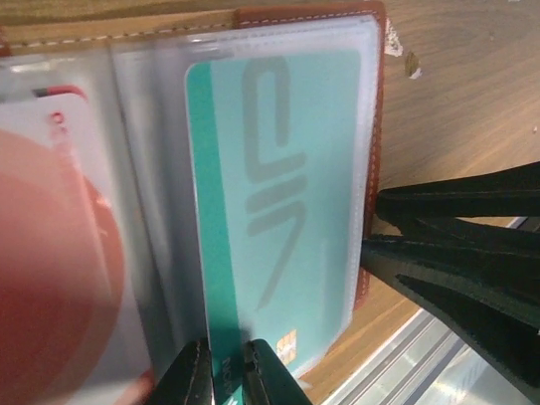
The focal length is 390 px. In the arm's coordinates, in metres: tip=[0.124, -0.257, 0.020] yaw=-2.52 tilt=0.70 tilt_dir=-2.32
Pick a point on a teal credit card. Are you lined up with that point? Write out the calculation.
Teal credit card: at (272, 118)
Where the gripper would land, going straight down: (227, 365)
Gap right in the picture ≈ 0.012 m
Gap up in the picture ≈ 0.058 m
Picture right, in the arm's axes = (cos(yaw), sin(yaw)) = (cos(-2.52), sin(-2.52)) = (-0.813, -0.582)
Picture up, in the arm's axes = (-sin(yaw), cos(yaw)) = (0.582, -0.813)
Move = gap right × picture right + gap up × picture up = 0.012 × (-0.813, -0.582) + 0.058 × (0.582, -0.813) = (0.024, -0.054) m
New position = tip + move = (0.124, -0.257) + (0.024, -0.054) = (0.148, -0.311) m
Distance to move = √(0.024² + (-0.054)²) = 0.059 m
Lined up (within 0.02 m)? 0.059 ≥ 0.02, so no
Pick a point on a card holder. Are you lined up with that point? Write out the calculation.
Card holder: at (127, 84)
Where the gripper would land, going straight down: (227, 365)
Gap right in the picture ≈ -0.018 m
Gap up in the picture ≈ 0.064 m
Picture right, in the arm's axes = (cos(yaw), sin(yaw)) = (cos(-2.52), sin(-2.52)) = (-0.813, -0.582)
Picture up, in the arm's axes = (-sin(yaw), cos(yaw)) = (0.582, -0.813)
Move = gap right × picture right + gap up × picture up = -0.018 × (-0.813, -0.582) + 0.064 × (0.582, -0.813) = (0.052, -0.042) m
New position = tip + move = (0.124, -0.257) + (0.052, -0.042) = (0.176, -0.299) m
Distance to move = √(0.052² + (-0.042)²) = 0.067 m
Lined up (within 0.02 m)? 0.067 ≥ 0.02, so no
